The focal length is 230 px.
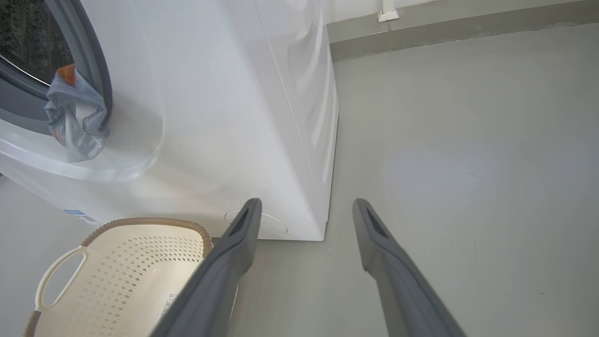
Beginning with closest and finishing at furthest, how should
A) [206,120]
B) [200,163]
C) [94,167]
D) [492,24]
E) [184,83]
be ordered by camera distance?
[184,83], [206,120], [200,163], [94,167], [492,24]

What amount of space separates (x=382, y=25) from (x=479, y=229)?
720 millimetres

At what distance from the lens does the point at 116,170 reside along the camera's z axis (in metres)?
0.345

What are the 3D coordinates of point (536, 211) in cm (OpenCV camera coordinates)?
(38.1, 7.2, 35.6)

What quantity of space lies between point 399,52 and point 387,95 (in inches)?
9.88

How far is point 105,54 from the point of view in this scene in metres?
0.202

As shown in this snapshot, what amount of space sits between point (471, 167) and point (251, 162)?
42.2 cm

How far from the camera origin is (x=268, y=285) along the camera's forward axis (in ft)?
1.310

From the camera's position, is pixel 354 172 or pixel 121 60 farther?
pixel 354 172

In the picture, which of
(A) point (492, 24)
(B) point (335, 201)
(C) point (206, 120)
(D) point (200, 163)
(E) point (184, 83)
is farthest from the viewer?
(A) point (492, 24)

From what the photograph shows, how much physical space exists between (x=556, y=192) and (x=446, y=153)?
179 millimetres

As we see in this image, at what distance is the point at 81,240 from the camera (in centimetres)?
61.3

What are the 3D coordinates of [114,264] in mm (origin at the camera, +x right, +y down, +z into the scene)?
(-354, 187, 431)

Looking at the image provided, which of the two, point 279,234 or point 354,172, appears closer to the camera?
point 279,234

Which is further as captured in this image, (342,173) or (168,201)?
(342,173)

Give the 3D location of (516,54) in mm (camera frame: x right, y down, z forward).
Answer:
(600, -311, 613)

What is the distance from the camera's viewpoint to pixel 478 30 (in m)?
0.702

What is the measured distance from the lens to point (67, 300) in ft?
1.183

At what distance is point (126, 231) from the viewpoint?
41.8 centimetres

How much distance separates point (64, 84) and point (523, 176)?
2.150 ft

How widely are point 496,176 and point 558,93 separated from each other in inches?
11.69

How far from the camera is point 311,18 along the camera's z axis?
36.5cm

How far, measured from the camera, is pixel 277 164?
9.96 inches
